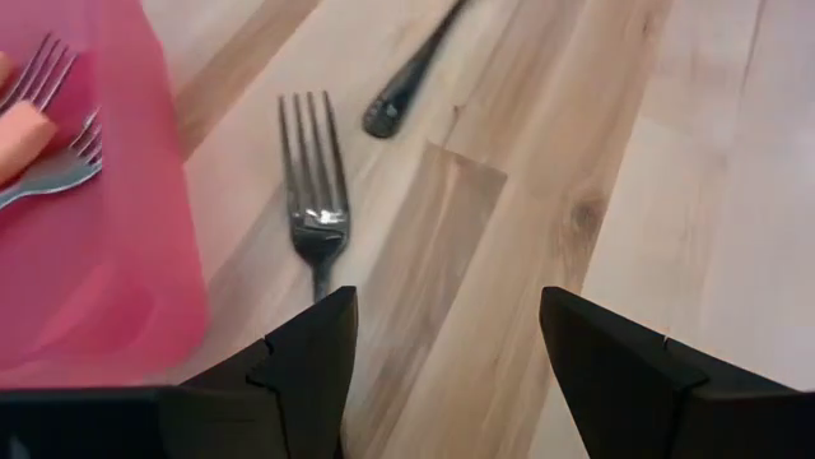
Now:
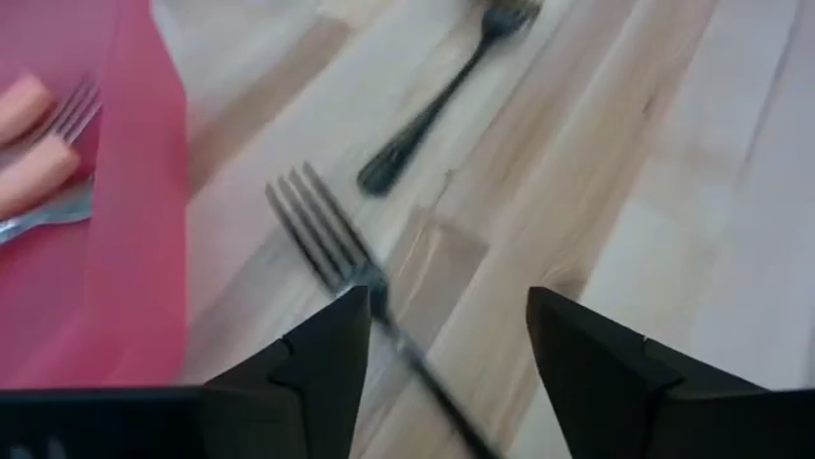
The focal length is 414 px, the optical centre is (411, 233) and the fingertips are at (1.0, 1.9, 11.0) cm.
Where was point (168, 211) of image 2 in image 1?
[163, 171]
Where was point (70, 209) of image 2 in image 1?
[55, 180]
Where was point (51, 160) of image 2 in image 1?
[23, 128]
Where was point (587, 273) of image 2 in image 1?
[608, 192]
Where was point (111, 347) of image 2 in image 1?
[139, 303]
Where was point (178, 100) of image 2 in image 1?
[158, 60]
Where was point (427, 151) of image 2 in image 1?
[431, 87]
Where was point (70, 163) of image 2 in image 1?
[47, 129]
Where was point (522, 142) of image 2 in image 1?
[526, 71]
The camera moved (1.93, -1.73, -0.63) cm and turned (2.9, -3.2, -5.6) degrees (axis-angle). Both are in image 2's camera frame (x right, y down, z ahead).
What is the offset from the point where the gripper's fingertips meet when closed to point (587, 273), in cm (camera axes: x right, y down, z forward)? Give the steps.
Same point in image 1: (608, 192)
Lens distortion: small
Without the rotation = (608, 192) rotated by (-2.9, 3.2, 5.6) degrees = (639, 233)
Disparity in x = 639 - 587 = 52 px
Pixels from centre = 639 - 411 = 228 px
Depth = (focal length * move right - pixels from centre * move ahead) / disparity = (414 * 1.93 - 228 * (-0.63)) / 52 = (799.02 - (-143.64)) / 52 = 942.66 / 52 = 18.1 cm
Right of the camera = (x - centre x) * depth / focal length = (587 - 411) * 18.1 / 414 = 7.7 cm
Down from the camera = (y - centre y) * depth / focal length = (273 - 233) * 18.1 / 414 = 1.7 cm
From the fingertips = (right, down, depth) - fingertips = (7.7, 1.7, 18.1) - (1.0, 1.9, 11.0) = (6.7, -0.2, 7.1) cm
If I closed now, would that point be between the fingertips? no
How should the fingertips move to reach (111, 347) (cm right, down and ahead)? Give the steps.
Same point in image 1: (139, 303)
Lens distortion: small
Without the rotation = (139, 303) rotated by (-2.9, 3.2, 5.6) degrees = (163, 297)
Disparity in x = 163 - 111 = 52 px
Pixels from centre = 163 - 411 = -248 px
Depth = (focal length * move right - pixels from centre * move ahead) / disparity = (414 * 1.93 - (-248) * (-0.63)) / 52 = (799.02 - 156.24) / 52 = 642.78 / 52 = 12.4 cm
Right of the camera = (x - centre x) * depth / focal length = (111 - 411) * 12.4 / 414 = -9.0 cm
Down from the camera = (y - centre y) * depth / focal length = (347 - 233) * 12.4 / 414 = 3.4 cm
From the fingertips = (right, down, depth) - fingertips = (-9.0, 3.4, 12.4) - (1.0, 1.9, 11.0) = (-10.0, 1.5, 1.4) cm
If I closed now, would that point be between the fingertips? no
